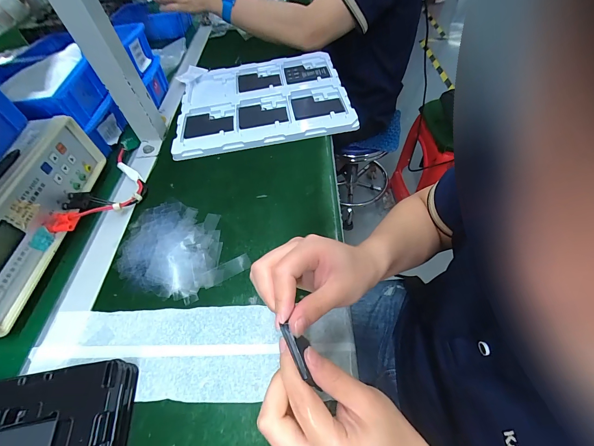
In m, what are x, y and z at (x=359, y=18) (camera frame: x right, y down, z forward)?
(0.143, -0.467, 0.643)

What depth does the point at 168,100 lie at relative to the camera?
572 millimetres

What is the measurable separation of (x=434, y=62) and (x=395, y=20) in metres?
1.454

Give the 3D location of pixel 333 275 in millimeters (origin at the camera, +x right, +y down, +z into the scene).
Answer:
(29, 41, 220)

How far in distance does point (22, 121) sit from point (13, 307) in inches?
9.66

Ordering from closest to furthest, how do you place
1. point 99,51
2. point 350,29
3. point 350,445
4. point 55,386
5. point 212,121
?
point 350,445 → point 55,386 → point 99,51 → point 212,121 → point 350,29

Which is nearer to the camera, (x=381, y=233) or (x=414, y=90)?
(x=381, y=233)

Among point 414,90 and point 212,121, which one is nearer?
point 212,121

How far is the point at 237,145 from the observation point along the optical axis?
47.2 cm

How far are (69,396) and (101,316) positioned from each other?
91mm

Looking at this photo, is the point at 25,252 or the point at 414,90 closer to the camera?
the point at 25,252

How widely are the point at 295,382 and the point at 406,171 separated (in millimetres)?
1306

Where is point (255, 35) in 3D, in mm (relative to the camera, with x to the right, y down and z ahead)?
(-92, -422, 633)

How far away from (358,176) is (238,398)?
1130 millimetres

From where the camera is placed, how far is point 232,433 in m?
0.248

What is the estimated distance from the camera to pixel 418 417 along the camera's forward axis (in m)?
0.341

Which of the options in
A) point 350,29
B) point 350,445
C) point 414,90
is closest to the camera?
point 350,445

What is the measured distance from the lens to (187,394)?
0.270 meters

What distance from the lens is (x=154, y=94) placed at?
21.97 inches

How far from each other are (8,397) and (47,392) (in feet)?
0.117

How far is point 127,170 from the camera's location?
1.497 ft

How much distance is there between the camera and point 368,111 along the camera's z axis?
0.869m

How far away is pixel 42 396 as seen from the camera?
0.254m
